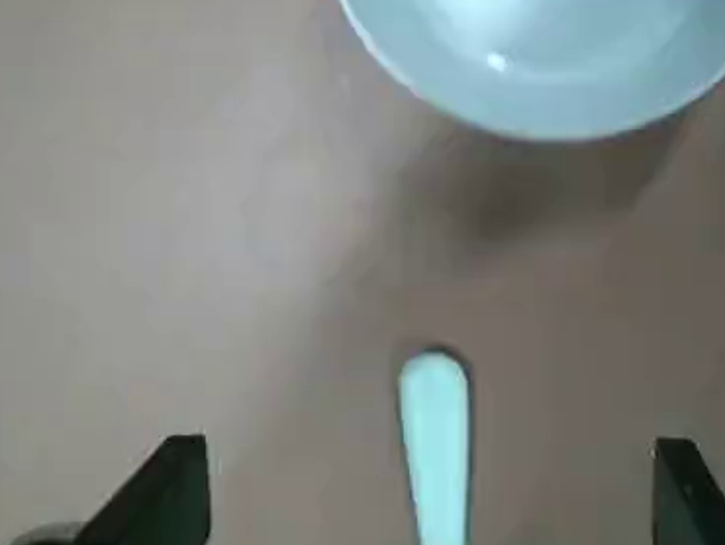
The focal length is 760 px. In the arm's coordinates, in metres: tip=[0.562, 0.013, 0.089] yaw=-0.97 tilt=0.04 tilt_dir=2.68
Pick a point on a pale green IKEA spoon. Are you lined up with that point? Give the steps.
Pale green IKEA spoon: at (430, 383)
Where the gripper would land: (466, 312)
Error right in the picture ≈ -0.012 m
Error up in the picture ≈ -0.023 m
Picture right, in the arm's axes = (cos(yaw), sin(yaw)) = (cos(-0.97), sin(-0.97)) = (0.565, -0.825)
Picture up, in the arm's axes = (-sin(yaw), cos(yaw)) = (0.825, 0.565)
Move = error right · picture right + error up · picture up = -0.012 · (0.565, -0.825) + (-0.023) · (0.825, 0.565) = (-0.026, -0.003) m
Goal = tip + move = (0.562, 0.013) + (-0.026, -0.003) = (0.536, 0.010) m
Length of the move = √((-0.026)² + (-0.003)²) = 0.026 m
Lined up (within 0.02 m)? 0.026 ≥ 0.02, so no
